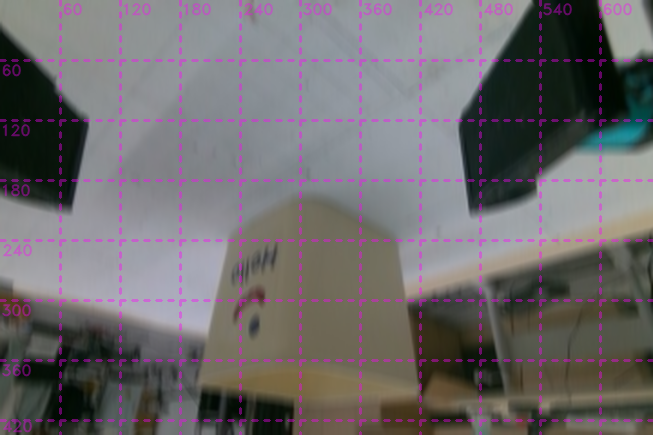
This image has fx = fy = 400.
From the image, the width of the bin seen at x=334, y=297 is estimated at 0.18 m.
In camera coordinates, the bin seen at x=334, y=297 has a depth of 0.32 m.
